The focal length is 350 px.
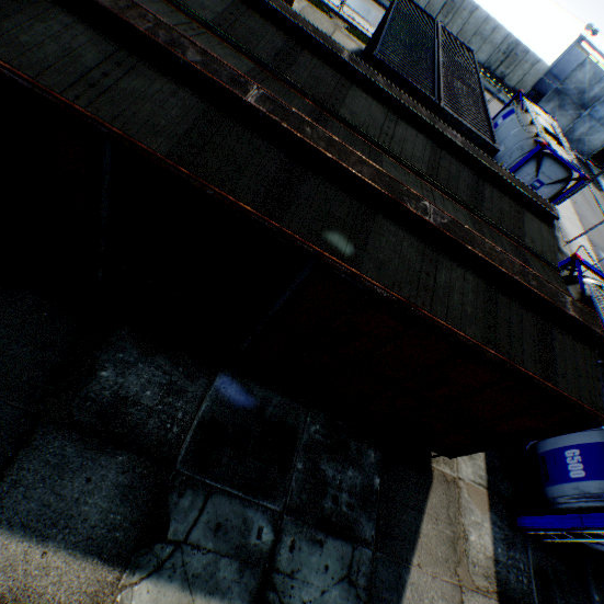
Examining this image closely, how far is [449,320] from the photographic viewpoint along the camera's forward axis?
4697 millimetres

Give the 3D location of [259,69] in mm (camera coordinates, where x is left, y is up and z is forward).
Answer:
(711, 3802, 5789)

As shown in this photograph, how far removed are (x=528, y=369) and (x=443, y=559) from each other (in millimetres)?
4428

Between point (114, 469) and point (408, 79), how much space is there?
42.4 feet

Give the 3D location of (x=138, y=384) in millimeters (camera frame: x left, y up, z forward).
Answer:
(2741, -1379, 5788)

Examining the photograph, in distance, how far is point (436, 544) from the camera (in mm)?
6876

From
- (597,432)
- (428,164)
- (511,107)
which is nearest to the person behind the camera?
(428,164)

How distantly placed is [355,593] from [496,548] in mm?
3707

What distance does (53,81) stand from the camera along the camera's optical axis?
11.6 feet

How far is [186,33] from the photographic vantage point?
5.12 meters

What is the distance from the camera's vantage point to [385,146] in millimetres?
6599

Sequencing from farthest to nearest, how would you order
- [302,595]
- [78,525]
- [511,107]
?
1. [511,107]
2. [302,595]
3. [78,525]

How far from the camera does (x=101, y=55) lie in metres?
3.94

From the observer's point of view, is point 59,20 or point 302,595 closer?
point 59,20

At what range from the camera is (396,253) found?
4.76 meters

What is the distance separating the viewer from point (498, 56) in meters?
32.6

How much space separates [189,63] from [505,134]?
20420 millimetres

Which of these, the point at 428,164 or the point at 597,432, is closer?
the point at 428,164

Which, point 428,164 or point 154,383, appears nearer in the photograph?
point 154,383

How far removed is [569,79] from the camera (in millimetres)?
32656

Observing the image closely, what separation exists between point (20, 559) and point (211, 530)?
2.34 metres

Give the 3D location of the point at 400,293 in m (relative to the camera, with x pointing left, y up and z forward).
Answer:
(-1.25, 0.11, 4.50)

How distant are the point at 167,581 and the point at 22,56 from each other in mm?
6468
